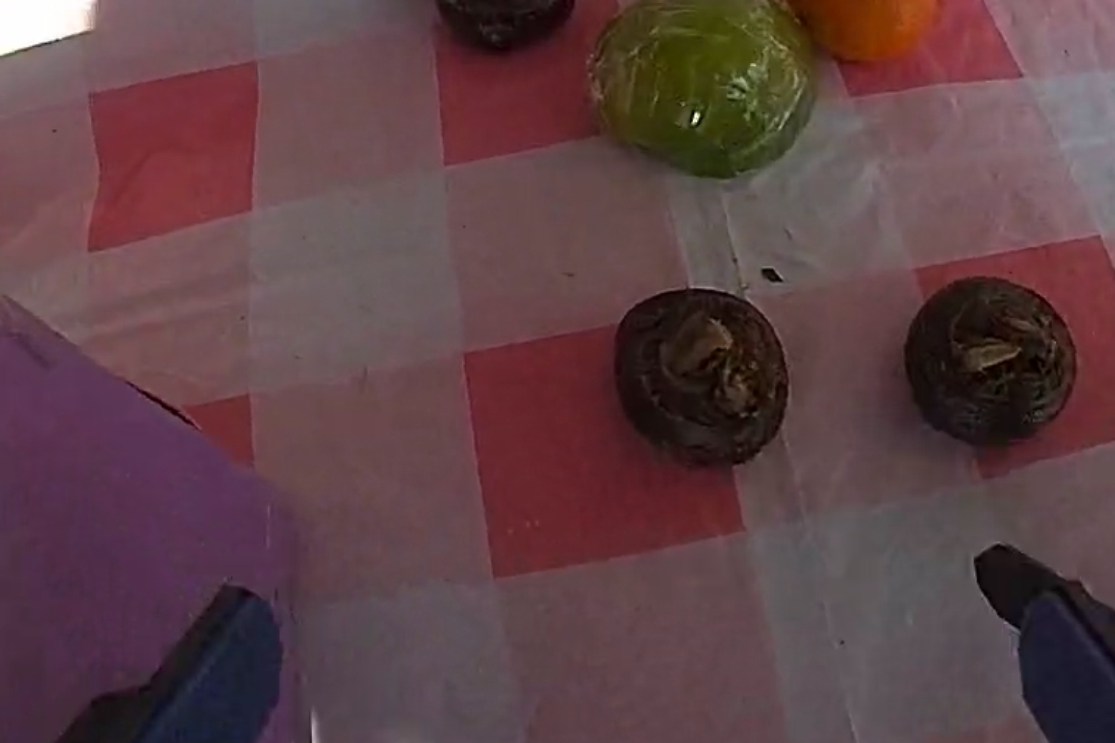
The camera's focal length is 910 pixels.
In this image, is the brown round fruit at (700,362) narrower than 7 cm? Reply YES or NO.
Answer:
YES
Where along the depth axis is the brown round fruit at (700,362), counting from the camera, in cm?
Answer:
About 18.9 cm
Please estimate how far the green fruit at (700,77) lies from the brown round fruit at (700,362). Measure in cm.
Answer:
About 7.2 cm
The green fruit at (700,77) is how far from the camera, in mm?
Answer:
About 213 mm
